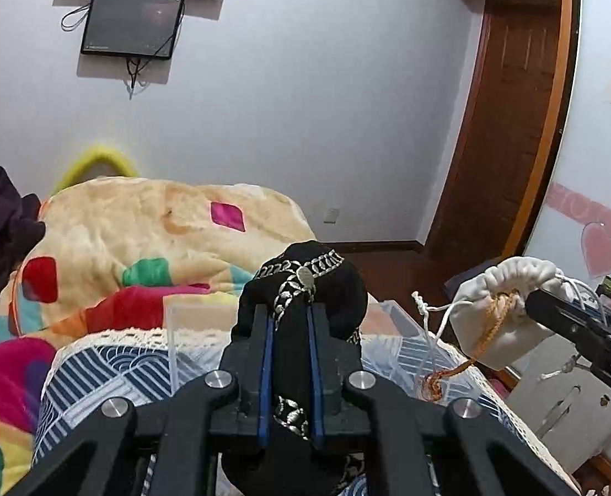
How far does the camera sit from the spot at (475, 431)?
about 5.9 cm
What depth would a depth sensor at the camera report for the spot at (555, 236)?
about 106.7 cm
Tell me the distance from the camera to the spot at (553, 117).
about 97.8 cm
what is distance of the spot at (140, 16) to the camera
about 98.6 cm
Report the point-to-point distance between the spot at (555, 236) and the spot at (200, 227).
about 125.7 cm
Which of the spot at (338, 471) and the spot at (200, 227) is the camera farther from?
the spot at (200, 227)
